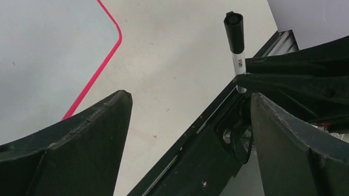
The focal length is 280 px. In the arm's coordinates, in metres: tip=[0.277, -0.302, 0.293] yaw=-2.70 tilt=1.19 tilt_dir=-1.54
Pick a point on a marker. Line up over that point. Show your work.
Marker: pixel (236, 42)
Spot straight below the gripper: (68, 98)
Offset right in the picture ~ 0.049 m
Offset up in the picture ~ 0.039 m
Picture right, in the arm's axes = (cos(yaw), sin(yaw)) = (cos(-2.70), sin(-2.70)) = (-0.904, -0.427)
Picture up, in the arm's axes = (-sin(yaw), cos(yaw)) = (0.427, -0.904)
Move = offset right * picture right + offset up * picture up = 0.049 * (-0.904, -0.427) + 0.039 * (0.427, -0.904) = (-0.028, -0.056) m
Goal = tip + move = (0.277, -0.302) + (-0.028, -0.056) = (0.249, -0.358) m
Distance to move = sqrt((-0.028)**2 + (-0.056)**2) = 0.063 m
Already lined up (within 0.02 m)? 0.063 >= 0.02, so no
